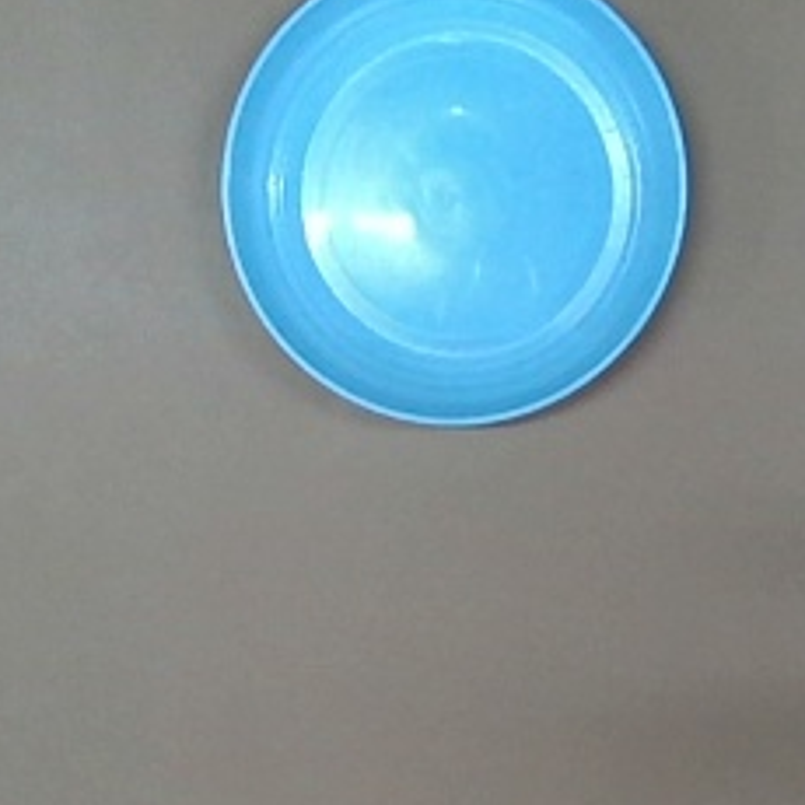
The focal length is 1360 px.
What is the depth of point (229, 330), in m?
0.616
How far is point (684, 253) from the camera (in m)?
0.606
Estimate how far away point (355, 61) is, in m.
0.588
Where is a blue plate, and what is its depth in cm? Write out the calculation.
Position in the image: (456, 187)
Opposite edges: (218, 187), (691, 187)
Size in pixels = 691 - 218 = 473 px
Real size ≈ 20.4 cm
Distance = focal length · real size / size in pixels = 1360 · 20.4 / 473 = 58.7 cm
